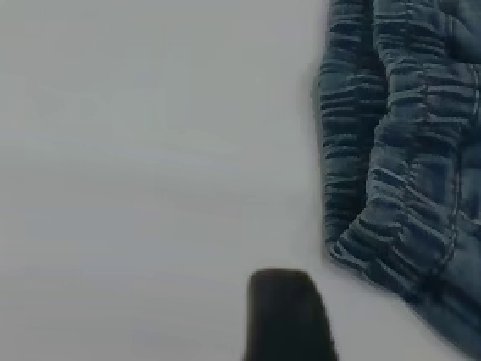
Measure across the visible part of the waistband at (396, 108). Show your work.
True size ≈ 8.3 cm
Edges: (319, 108), (478, 108)
Apparent size = 478 - 319 = 159 px
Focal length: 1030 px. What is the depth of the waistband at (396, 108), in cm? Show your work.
Distance = focal length × true size / apparent size = 1030 × 8.3 / 159 = 53.8 cm
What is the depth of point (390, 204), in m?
0.507
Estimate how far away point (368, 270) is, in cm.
49.2
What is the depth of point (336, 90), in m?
0.556
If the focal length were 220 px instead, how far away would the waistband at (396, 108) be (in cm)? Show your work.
Distance = focal length × true size / apparent size = 220 × 8.3 / 159 = 11.5 cm
